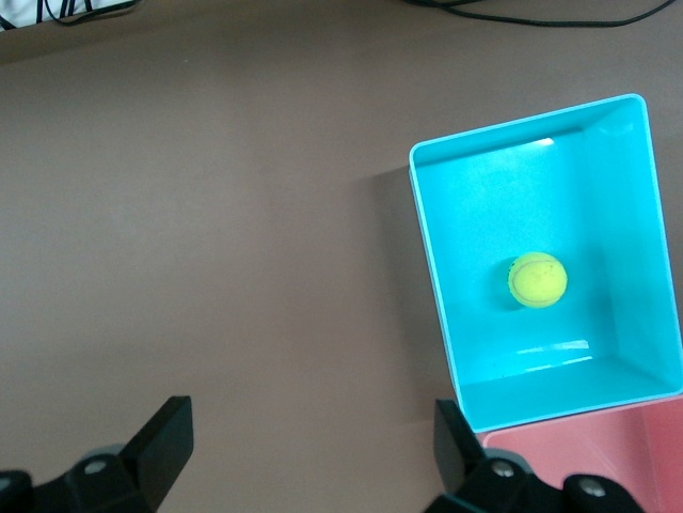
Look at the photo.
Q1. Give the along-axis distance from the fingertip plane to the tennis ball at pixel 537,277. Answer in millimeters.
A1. 304 millimeters

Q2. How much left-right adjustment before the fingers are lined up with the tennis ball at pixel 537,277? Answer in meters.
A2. right by 0.234 meters

